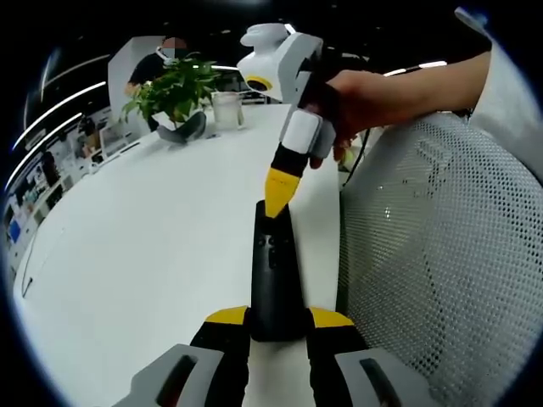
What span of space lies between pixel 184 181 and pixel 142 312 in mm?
233

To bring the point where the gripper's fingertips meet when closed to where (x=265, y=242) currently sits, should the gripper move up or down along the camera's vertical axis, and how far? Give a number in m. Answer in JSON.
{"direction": "up", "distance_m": 0.029}

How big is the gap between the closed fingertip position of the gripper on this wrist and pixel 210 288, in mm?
61

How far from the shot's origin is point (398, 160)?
0.469 ft

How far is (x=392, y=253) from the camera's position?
0.404ft

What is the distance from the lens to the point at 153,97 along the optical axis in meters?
0.375

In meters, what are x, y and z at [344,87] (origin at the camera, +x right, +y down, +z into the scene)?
(0.055, -0.112, 0.117)

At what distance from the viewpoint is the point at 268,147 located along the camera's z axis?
397 millimetres

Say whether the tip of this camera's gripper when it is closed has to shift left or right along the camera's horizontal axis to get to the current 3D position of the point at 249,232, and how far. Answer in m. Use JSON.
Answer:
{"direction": "left", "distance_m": 0.031}

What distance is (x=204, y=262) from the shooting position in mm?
159

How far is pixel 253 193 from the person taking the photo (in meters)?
0.247

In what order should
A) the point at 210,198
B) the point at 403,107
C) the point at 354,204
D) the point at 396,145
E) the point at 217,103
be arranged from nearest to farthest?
the point at 403,107, the point at 396,145, the point at 354,204, the point at 210,198, the point at 217,103

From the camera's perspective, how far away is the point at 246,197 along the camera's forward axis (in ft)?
0.788

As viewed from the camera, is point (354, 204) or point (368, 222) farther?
point (354, 204)

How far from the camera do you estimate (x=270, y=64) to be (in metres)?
0.112

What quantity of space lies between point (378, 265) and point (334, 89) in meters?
0.153

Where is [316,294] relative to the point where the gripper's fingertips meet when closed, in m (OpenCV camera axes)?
(0.031, 0.013, 0.013)

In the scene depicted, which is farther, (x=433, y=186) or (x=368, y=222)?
(x=368, y=222)

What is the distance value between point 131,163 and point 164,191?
0.347 metres

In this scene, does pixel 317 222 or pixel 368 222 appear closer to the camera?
pixel 368 222

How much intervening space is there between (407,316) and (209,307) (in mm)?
147

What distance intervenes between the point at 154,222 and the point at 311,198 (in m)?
0.220

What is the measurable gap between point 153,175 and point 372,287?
44.0 cm

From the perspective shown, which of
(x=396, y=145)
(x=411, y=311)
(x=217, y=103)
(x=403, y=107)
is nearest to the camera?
(x=411, y=311)

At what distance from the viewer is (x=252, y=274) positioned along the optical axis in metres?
0.142

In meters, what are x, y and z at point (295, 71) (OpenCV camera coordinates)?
(0.012, -0.122, 0.113)

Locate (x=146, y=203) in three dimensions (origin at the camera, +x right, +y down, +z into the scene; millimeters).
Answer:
(-225, -25, 237)
